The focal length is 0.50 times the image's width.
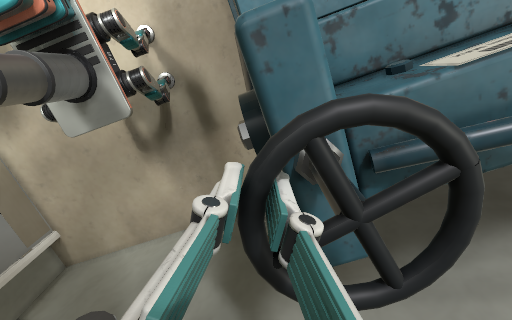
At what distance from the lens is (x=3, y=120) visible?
1.607 metres

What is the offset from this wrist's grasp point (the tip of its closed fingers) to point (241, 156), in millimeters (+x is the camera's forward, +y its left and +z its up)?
(1526, 93, 44)

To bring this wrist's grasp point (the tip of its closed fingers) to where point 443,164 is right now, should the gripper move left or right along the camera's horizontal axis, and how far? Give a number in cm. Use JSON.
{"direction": "right", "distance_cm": 11.4}

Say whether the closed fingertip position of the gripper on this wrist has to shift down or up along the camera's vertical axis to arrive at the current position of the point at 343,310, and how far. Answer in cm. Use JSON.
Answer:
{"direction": "down", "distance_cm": 2.5}

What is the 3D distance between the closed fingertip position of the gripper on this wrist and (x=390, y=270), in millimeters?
108

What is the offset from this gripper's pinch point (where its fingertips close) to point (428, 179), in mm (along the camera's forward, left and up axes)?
(-14, -105, 10)

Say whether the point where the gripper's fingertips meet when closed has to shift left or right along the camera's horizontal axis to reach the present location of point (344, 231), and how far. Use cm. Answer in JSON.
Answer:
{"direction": "right", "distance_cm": 5.8}

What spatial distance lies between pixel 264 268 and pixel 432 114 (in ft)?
0.448

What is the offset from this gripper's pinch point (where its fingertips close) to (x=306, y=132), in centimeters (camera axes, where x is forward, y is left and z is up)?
(-2.7, -2.9, 3.7)

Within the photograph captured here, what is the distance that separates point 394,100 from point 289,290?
5.47 inches

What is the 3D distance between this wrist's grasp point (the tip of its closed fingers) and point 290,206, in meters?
0.039

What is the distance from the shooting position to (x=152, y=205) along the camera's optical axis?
5.941 feet

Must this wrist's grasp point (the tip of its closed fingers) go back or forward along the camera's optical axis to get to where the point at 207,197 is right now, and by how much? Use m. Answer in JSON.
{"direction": "back", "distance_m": 0.045}

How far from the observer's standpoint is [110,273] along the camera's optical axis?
5.510 ft

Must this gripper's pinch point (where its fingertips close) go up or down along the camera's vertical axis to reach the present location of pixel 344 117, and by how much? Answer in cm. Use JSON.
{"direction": "up", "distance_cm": 4.5}

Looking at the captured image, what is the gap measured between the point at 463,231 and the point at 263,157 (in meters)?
0.137

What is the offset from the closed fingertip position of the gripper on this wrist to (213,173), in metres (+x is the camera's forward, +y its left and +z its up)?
(1.564, 0.281, -0.068)

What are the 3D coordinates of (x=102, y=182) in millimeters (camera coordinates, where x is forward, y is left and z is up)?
(1750, 1027, -151)

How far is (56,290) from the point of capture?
67.52 inches

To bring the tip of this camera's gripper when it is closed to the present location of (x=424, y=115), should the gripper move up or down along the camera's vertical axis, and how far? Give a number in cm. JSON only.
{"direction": "up", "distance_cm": 4.6}
